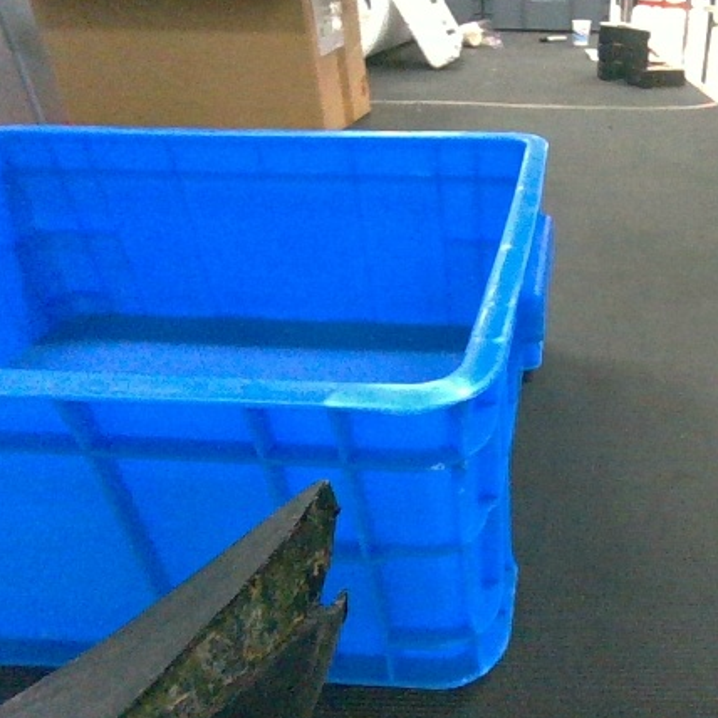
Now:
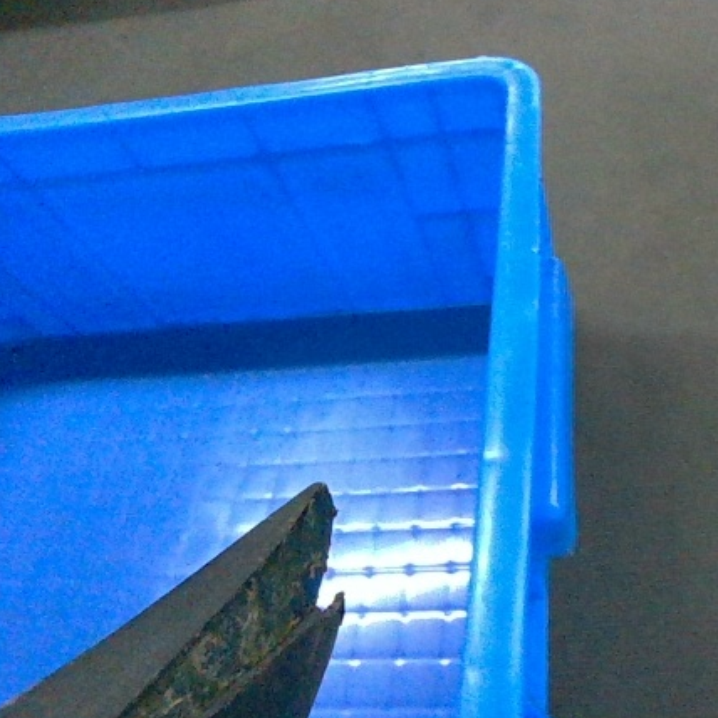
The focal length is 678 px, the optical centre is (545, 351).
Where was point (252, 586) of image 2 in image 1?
on the gripper
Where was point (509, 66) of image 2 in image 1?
[530, 136]
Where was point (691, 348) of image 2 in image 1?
[632, 369]
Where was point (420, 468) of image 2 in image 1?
hidden
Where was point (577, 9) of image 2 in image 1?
[567, 194]
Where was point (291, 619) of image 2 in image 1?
on the gripper
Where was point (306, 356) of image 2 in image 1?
[329, 344]
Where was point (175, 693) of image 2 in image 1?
on the gripper
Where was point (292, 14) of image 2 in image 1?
hidden
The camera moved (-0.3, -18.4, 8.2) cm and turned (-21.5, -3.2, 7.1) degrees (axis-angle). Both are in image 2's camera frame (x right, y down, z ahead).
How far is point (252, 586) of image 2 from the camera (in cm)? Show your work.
Same point in image 1: it moves with the camera, so can't triangulate
Depth by eye ≈ 7.7 cm
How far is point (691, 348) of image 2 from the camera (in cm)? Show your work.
Same point in image 1: (632, 369)
Lens distortion: small
Corrected for the turn = (632, 369) rotated by (21.5, 3.2, -7.1) degrees = (663, 89)
Shift in y = 89 - 348 = -259 px
Pixels from centre = 89 - 351 = -262 px
Depth = (focal length × move down - pixels from centre × move ahead) / shift = (678 × (-18.4) - (-262) × 8.2) / (-259) = (-12475.2 - (-2148.4)) / (-259) = -10326.8 / (-259) = 39.9 cm
